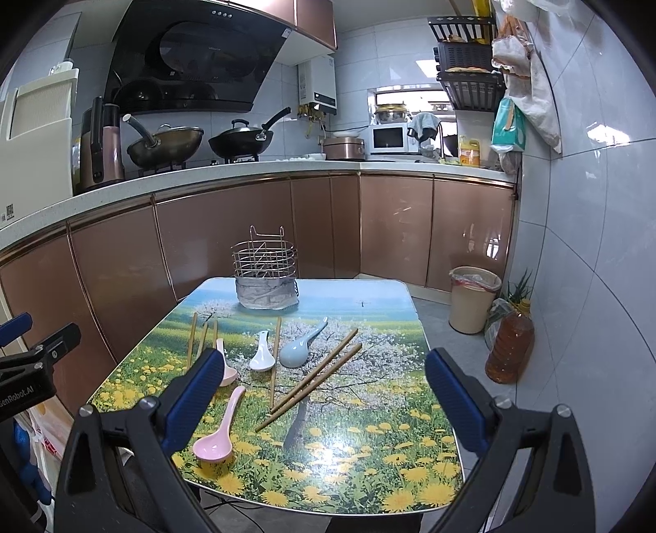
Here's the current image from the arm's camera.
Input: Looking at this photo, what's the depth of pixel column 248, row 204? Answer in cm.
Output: 84.4 centimetres
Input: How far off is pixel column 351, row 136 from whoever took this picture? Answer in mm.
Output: 1599 millimetres
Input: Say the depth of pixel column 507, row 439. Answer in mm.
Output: 45 millimetres
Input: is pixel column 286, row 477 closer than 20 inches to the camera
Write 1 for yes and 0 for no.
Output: 1
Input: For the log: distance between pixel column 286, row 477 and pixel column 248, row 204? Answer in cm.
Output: 82.8 centimetres
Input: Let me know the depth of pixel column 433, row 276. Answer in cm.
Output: 131.2 centimetres
